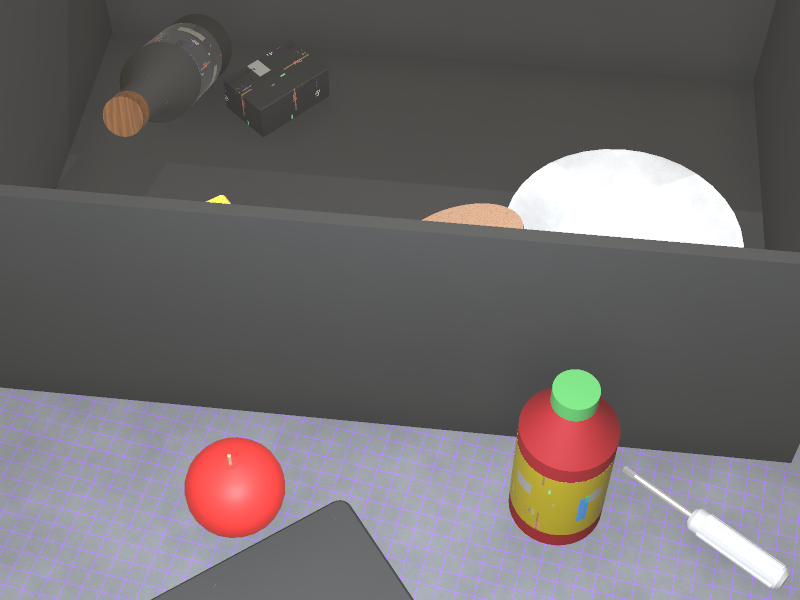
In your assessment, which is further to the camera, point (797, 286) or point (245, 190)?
point (245, 190)

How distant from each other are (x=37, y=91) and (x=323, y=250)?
351 millimetres

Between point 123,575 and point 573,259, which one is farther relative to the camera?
point 123,575

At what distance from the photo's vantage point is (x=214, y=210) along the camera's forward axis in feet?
2.676

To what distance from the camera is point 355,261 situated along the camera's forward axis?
83.5 centimetres

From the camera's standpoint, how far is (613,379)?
0.905m

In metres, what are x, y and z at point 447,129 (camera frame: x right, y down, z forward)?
(0.041, -0.147, 1.160)

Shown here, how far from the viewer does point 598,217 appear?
109.4 cm

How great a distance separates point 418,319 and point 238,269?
12.1cm

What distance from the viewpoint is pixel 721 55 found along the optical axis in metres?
1.177

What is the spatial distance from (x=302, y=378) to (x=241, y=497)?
0.342ft

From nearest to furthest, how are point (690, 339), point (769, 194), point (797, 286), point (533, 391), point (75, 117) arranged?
point (797, 286)
point (690, 339)
point (533, 391)
point (769, 194)
point (75, 117)

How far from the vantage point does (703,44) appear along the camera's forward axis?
46.05 inches

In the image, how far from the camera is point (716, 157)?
3.740 ft

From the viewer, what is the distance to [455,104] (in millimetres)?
1179

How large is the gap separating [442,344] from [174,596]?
0.796 ft

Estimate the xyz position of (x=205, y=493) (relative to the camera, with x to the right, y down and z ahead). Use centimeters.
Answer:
(-12.8, 12.7, 88.5)
